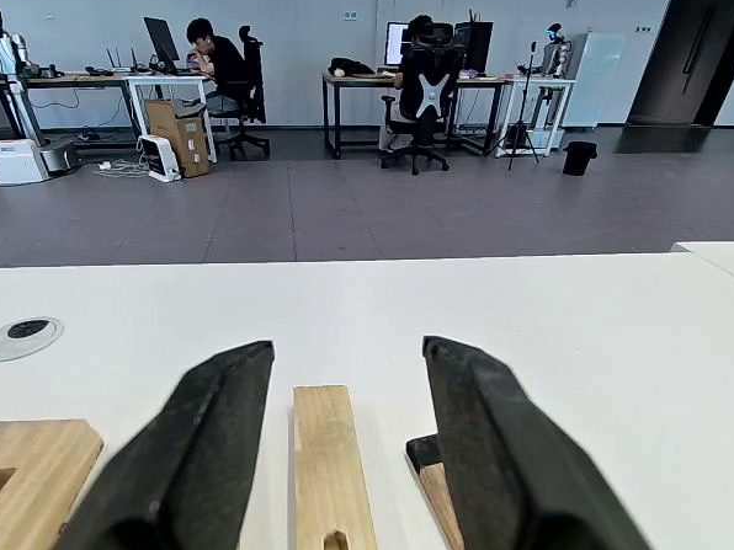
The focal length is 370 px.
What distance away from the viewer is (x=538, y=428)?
5.9cm

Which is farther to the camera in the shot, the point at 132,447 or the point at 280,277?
the point at 280,277

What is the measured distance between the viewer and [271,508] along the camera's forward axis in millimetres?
183

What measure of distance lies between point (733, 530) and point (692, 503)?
0.020 meters

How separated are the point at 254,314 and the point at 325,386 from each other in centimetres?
12.7

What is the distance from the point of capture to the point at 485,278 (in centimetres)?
40.0

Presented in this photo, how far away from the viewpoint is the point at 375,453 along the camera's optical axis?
0.696 ft

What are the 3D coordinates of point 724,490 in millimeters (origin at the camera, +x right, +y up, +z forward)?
(206, -123, 204)

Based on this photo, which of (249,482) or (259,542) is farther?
(259,542)

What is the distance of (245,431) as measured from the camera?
7.7 centimetres

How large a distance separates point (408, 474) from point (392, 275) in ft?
0.738

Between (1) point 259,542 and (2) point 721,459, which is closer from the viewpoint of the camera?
(1) point 259,542

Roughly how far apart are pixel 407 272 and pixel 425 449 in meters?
0.223

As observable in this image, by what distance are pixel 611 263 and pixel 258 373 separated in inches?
18.80

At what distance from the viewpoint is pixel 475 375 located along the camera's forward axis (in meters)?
0.069

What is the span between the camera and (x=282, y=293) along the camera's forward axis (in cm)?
35.6

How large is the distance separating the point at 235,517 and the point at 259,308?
27.8 cm

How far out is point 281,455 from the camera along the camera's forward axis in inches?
8.33

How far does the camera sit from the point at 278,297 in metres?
0.350

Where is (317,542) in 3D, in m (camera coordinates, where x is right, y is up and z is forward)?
(-0.022, -0.116, 0.152)

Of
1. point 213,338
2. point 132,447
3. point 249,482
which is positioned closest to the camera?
point 132,447

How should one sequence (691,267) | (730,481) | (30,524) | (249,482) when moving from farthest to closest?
(691,267) → (730,481) → (30,524) → (249,482)

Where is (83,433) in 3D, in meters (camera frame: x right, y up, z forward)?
(-0.154, -0.086, 0.192)
